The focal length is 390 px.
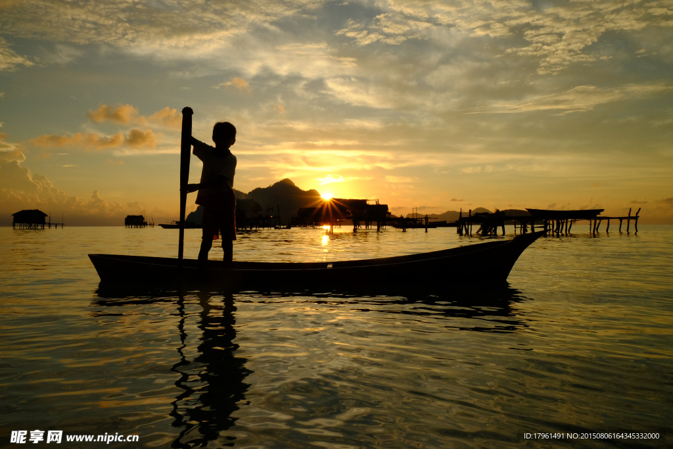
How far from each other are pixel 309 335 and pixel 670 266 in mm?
13637

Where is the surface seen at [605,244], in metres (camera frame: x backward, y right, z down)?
(-24.95, 17.35, 1.31)

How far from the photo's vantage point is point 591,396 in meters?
2.79

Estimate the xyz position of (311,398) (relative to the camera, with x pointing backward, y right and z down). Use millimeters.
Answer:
(-2701, -172, 1215)

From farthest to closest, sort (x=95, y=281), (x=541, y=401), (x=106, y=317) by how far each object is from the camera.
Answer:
(x=95, y=281) → (x=106, y=317) → (x=541, y=401)

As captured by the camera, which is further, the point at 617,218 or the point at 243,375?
the point at 617,218

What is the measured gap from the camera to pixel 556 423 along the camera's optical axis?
239 cm

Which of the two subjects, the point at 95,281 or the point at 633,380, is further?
the point at 95,281

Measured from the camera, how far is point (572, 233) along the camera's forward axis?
5591 cm

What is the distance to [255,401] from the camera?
265 centimetres

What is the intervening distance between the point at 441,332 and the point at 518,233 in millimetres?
55676

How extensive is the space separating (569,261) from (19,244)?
102ft

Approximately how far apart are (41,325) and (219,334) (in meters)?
2.45

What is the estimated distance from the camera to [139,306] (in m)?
6.19

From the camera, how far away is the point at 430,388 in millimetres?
2885

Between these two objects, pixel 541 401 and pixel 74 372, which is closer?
pixel 541 401

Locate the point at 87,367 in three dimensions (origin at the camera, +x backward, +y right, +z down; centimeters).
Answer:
(-332, -214, 123)

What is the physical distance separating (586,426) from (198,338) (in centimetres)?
357

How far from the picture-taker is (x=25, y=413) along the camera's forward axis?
2490 mm

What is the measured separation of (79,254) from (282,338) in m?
17.4

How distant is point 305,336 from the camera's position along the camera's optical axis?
4324mm

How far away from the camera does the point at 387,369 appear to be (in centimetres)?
327

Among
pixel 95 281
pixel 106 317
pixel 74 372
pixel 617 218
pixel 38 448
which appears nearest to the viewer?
pixel 38 448
